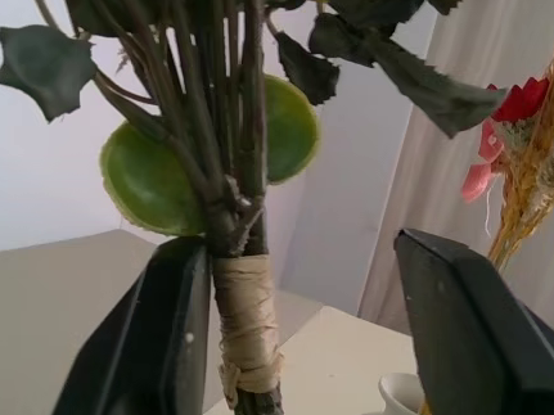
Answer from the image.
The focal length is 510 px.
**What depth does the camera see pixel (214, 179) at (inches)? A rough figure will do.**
Its depth is about 4 inches.

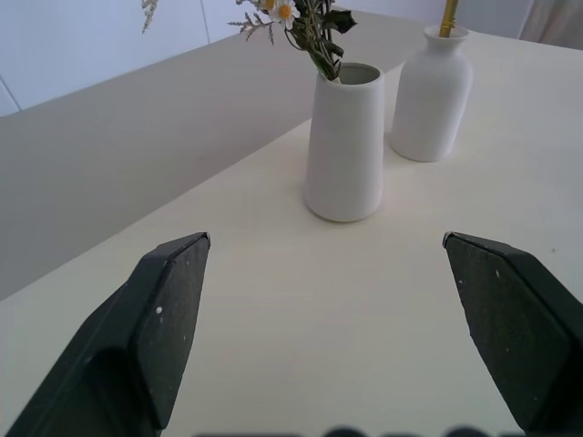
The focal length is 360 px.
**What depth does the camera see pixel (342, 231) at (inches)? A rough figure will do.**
Its depth is about 14 inches.

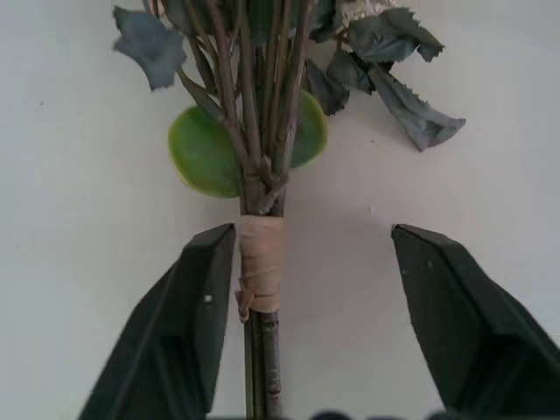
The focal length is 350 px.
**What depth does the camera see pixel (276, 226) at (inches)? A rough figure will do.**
Its depth is about 4 inches.

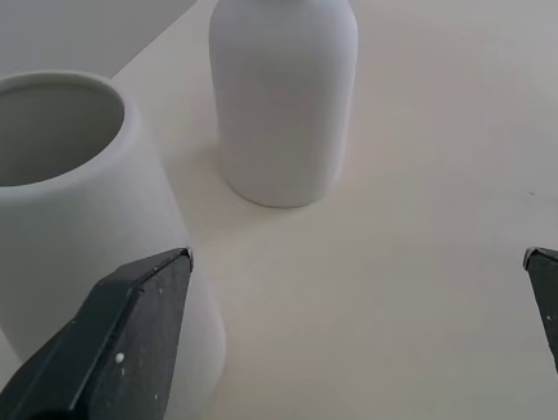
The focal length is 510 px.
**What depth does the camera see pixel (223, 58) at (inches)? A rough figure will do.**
Its depth is about 10 inches.

